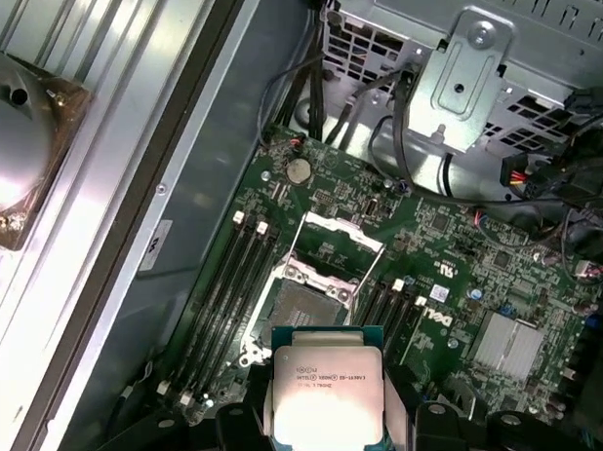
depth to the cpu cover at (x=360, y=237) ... 12.3 in
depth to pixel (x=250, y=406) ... 4.4 in
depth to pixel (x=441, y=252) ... 12.3 in
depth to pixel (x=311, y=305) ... 12.3 in
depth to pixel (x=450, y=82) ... 9.3 in
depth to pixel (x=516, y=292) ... 12.2 in
